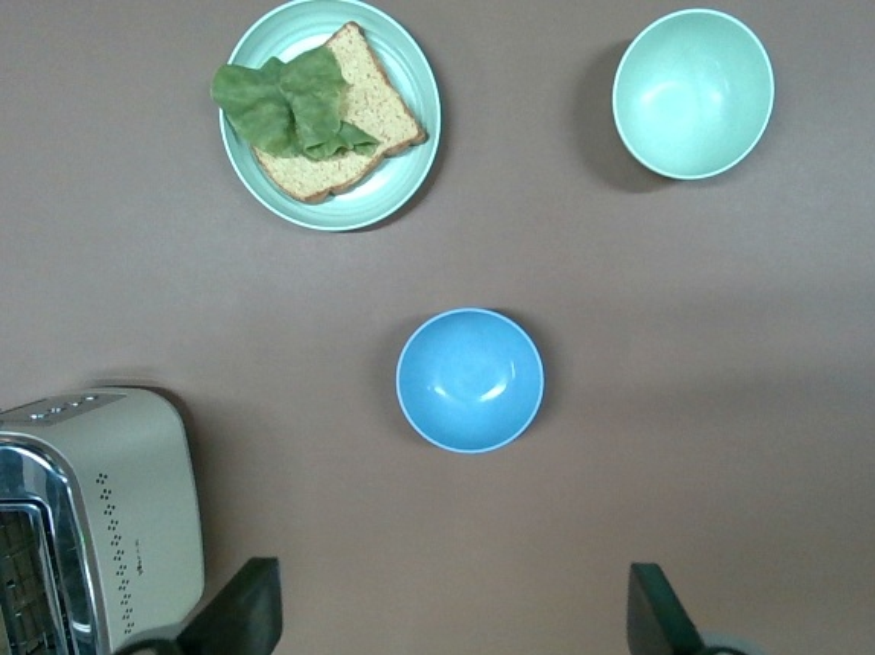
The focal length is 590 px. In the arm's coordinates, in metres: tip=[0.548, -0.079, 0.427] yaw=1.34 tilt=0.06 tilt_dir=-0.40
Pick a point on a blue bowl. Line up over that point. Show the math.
Blue bowl: at (468, 369)
Where the gripper would land: (487, 370)
Error right in the image: about -0.018 m
Error up in the image: about 0.002 m
Image right, in the arm's axes = (cos(yaw), sin(yaw)) = (cos(1.34), sin(1.34)) = (0.229, 0.973)
Image up, in the arm's axes = (-sin(yaw), cos(yaw)) = (-0.973, 0.229)
Move = error right * image right + error up * image up = -0.018 * (0.229, 0.973) + 0.002 * (-0.973, 0.229) = (-0.006, -0.017) m
Goal = tip + move = (0.548, -0.079) + (-0.006, -0.017) = (0.542, -0.096) m
Length of the move = sqrt((-0.006)^2 + (-0.017)^2) = 0.018 m
Lined up to begin with (within 0.02 m)? 0.018 < 0.02, so yes
